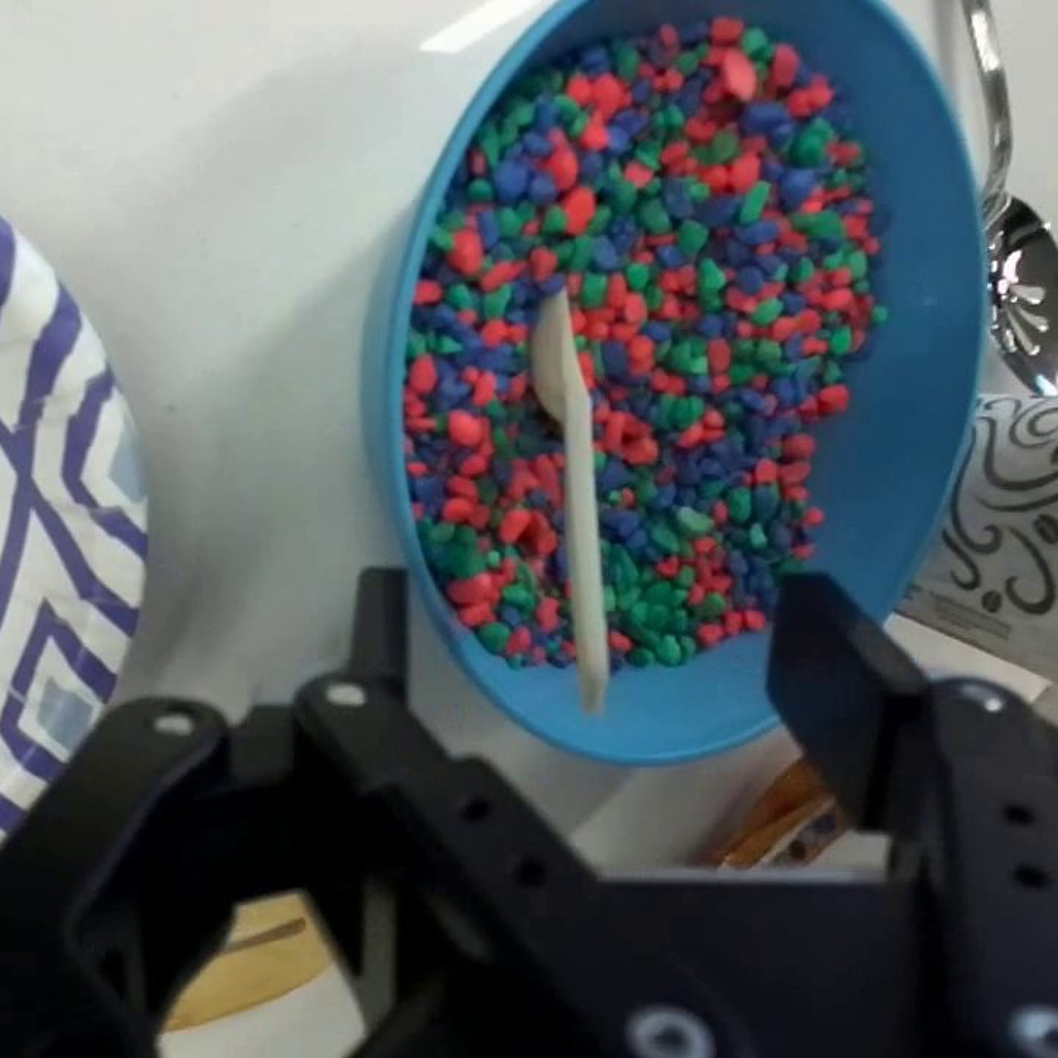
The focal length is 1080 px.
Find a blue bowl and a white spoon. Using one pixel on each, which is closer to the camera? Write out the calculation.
Blue bowl: at (917, 324), depth: about 27.9 cm
White spoon: at (584, 516), depth: about 23.6 cm
Depths: 23.6 < 27.9
Answer: white spoon
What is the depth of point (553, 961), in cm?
7.4
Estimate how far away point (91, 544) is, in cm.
20.1
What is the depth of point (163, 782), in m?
0.110
